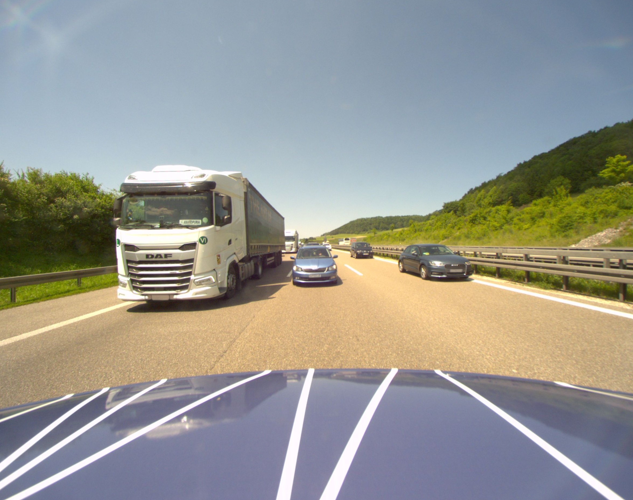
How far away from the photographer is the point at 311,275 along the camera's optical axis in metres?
8.49

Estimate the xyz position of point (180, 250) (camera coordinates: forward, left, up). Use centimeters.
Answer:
(559, 315, -1)

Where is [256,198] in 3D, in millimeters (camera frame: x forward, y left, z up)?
(10757, 2699, 2255)

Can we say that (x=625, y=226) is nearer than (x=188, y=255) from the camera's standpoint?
No

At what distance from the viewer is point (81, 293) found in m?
8.66

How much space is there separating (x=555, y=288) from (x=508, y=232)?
140ft

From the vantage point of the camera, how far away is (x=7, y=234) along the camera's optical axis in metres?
10.3

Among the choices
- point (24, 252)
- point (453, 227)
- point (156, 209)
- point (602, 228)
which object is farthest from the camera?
point (453, 227)

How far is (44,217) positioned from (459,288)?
1875cm

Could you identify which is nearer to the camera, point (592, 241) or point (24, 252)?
point (24, 252)

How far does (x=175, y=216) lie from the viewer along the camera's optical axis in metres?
7.16

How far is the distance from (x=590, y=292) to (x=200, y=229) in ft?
33.7

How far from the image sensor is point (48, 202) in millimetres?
12411

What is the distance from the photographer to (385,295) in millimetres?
7778

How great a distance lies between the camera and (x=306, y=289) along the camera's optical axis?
8872mm

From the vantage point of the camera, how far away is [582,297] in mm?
6987

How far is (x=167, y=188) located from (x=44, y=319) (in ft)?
14.6

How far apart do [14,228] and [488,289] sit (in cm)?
1887

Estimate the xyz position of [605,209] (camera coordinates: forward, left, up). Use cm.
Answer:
(3014, -3450, 485)

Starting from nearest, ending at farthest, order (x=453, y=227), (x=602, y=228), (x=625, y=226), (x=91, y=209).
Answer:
1. (x=91, y=209)
2. (x=625, y=226)
3. (x=602, y=228)
4. (x=453, y=227)

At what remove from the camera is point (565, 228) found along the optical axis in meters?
32.2

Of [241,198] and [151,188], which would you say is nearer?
[151,188]

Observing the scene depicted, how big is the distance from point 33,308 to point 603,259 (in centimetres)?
1551
